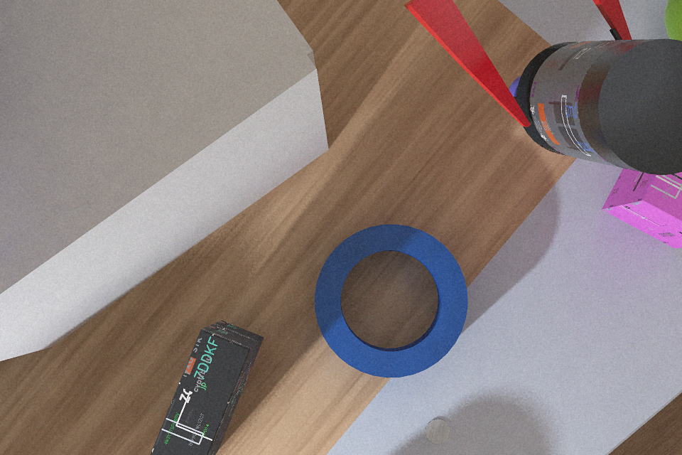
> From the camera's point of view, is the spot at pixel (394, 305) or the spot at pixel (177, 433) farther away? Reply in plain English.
Seen from the camera, of the spot at pixel (177, 433) and the spot at pixel (394, 305) the further one is the spot at pixel (394, 305).
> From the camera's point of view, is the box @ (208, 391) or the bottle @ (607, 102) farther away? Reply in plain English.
Seen from the camera, of the bottle @ (607, 102) and the box @ (208, 391) the further one is the box.
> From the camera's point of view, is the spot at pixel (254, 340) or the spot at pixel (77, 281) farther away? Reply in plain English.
Seen from the camera, of the spot at pixel (77, 281) and the spot at pixel (254, 340) the further one is the spot at pixel (254, 340).
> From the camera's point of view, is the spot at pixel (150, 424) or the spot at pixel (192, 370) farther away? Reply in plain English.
Seen from the camera, of the spot at pixel (192, 370) and the spot at pixel (150, 424) the further one is the spot at pixel (150, 424).
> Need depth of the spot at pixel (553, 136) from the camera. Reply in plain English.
The camera sees the spot at pixel (553, 136) at a depth of 40.0 in.
